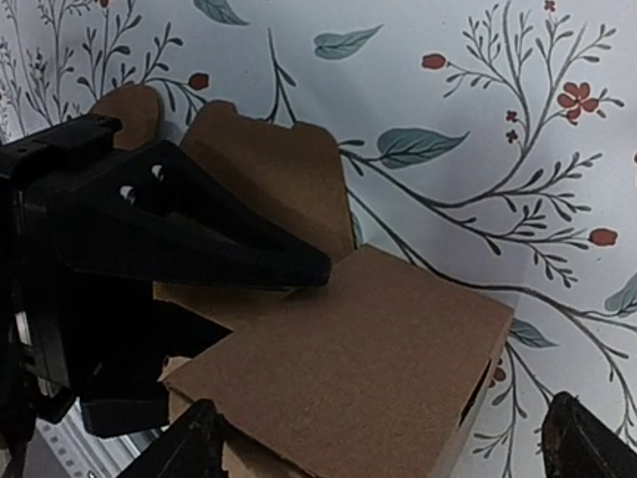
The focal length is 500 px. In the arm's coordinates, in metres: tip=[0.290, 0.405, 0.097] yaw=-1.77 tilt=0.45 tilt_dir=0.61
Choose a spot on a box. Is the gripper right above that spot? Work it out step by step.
Box: at (350, 384)
Where the gripper would land: (410, 377)
Error right in the image ≈ -0.013 m
Error up in the image ≈ -0.001 m
Image right, in the arm's axes = (cos(yaw), sin(yaw)) = (cos(-1.77), sin(-1.77)) = (-0.198, -0.980)
Image up, in the arm's axes = (-sin(yaw), cos(yaw)) = (0.980, -0.198)
Move = error right × image right + error up × image up = -0.013 × (-0.198, -0.980) + (-0.001) × (0.980, -0.198) = (0.002, 0.013) m
Goal = tip + move = (0.290, 0.405) + (0.002, 0.013) = (0.292, 0.418) m
Distance to move = √(0.002² + 0.013²) = 0.013 m
Lined up (within 0.02 m)? 0.013 < 0.02, so yes
